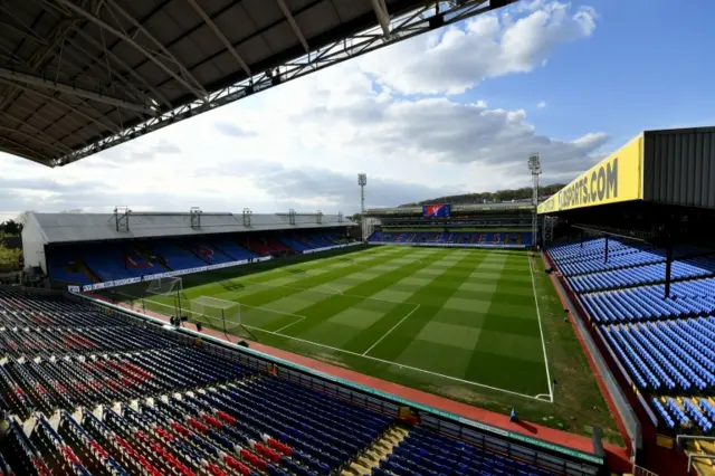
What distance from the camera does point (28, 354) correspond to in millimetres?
13367

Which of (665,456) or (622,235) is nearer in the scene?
(665,456)

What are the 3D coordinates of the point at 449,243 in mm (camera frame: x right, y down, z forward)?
(18429, 1005, 63656)

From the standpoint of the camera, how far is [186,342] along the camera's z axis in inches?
664

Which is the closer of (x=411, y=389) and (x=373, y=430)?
(x=373, y=430)

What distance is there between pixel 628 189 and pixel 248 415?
11.8 meters

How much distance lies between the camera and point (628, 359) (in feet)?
41.3

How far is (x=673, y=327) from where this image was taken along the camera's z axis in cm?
1363

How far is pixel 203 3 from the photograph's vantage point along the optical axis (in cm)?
1141

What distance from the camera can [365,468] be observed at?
7.93 meters

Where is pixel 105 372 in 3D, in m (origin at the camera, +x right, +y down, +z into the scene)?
(-9.77, 5.22, 12.35)

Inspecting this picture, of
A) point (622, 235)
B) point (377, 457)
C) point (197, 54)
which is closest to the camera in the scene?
point (377, 457)

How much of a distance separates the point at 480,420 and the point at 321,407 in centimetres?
558

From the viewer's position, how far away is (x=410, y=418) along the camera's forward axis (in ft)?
33.6

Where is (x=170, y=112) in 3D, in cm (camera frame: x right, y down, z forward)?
(-1020, -685, 1736)

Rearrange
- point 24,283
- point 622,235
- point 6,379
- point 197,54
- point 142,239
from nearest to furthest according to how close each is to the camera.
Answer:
point 6,379, point 197,54, point 622,235, point 24,283, point 142,239

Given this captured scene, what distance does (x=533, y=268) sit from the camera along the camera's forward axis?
37094 millimetres

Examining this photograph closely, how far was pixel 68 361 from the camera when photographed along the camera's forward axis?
13.0m

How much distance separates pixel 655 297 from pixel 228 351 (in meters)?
22.0

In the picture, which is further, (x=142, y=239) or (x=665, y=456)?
(x=142, y=239)

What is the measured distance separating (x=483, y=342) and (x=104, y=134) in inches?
1073

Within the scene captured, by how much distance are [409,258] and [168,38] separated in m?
39.6

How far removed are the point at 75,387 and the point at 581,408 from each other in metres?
17.9
